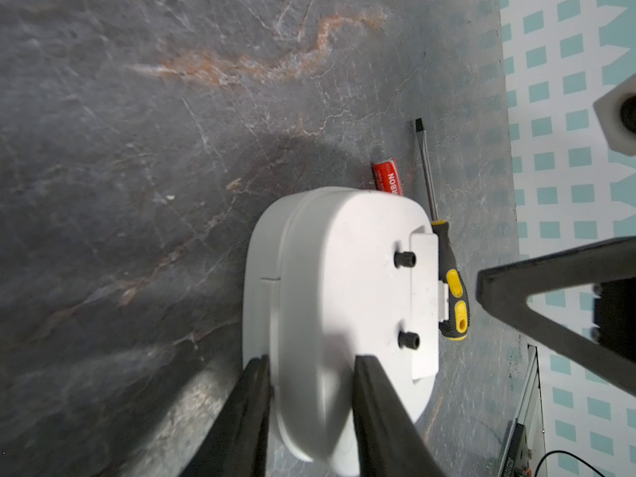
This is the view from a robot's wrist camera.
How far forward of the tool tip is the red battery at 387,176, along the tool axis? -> About 108 millimeters.
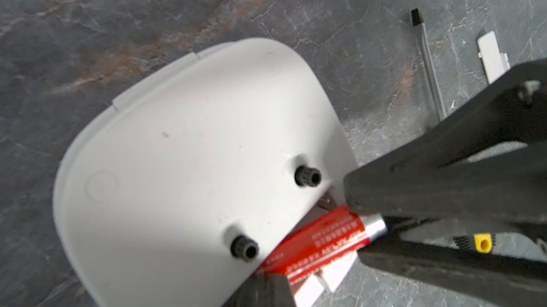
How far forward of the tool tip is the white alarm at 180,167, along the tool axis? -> About 16 millimeters.
